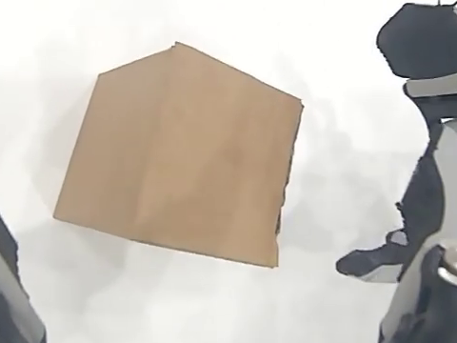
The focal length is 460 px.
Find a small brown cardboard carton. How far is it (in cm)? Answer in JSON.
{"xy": [183, 145], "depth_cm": 18.0}
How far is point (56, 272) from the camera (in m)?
0.226
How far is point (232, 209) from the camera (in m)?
0.191
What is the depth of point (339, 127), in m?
0.372
